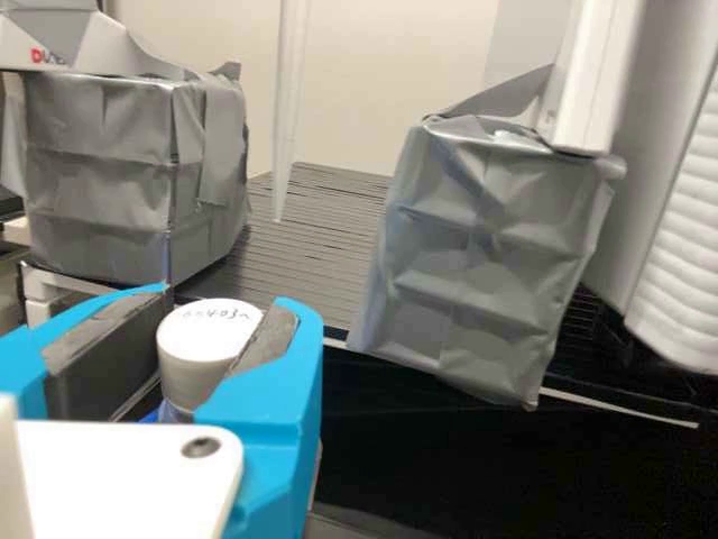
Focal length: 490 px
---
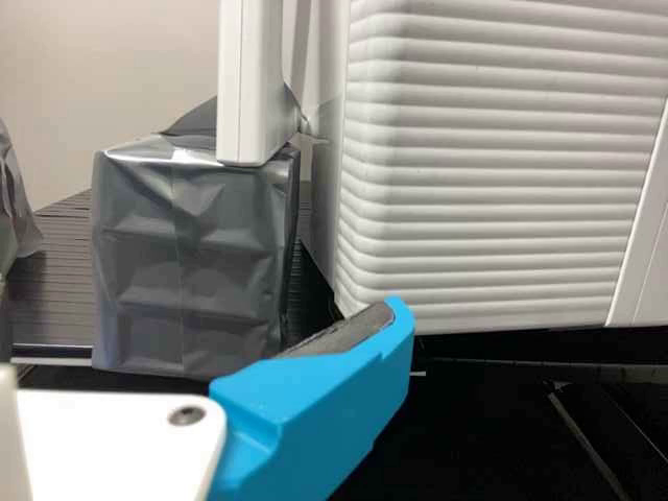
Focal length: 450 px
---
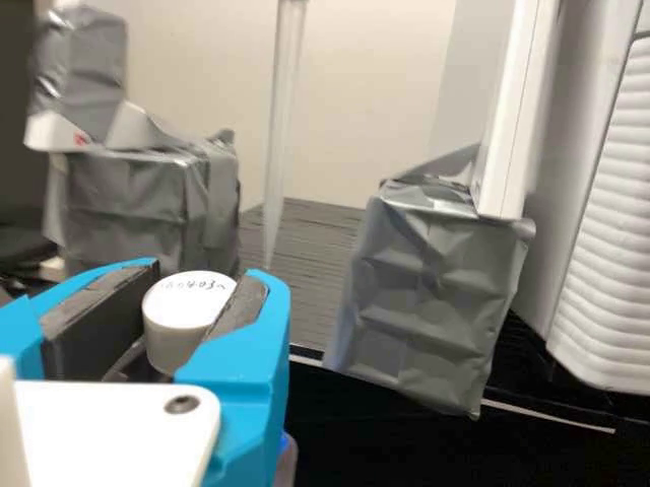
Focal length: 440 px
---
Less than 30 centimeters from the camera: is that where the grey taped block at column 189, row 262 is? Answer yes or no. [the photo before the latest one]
Yes.
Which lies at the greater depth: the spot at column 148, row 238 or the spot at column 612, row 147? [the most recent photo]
The spot at column 148, row 238.
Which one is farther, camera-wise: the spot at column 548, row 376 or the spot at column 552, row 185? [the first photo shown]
The spot at column 548, row 376.
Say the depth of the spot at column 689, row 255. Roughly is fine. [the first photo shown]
19 centimeters.
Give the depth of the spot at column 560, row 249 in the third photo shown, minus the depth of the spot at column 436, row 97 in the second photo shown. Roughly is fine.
7 centimeters.
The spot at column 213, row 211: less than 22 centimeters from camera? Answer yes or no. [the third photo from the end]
No.
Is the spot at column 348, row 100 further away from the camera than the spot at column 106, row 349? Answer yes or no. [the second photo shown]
No.
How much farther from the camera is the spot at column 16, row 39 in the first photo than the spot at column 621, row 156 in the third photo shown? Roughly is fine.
3 centimeters.
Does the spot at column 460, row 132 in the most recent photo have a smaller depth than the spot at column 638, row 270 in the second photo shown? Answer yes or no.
No.
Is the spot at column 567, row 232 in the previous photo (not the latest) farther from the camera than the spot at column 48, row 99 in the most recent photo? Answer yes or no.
No.
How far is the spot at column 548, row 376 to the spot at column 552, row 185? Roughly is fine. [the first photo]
11 centimeters.
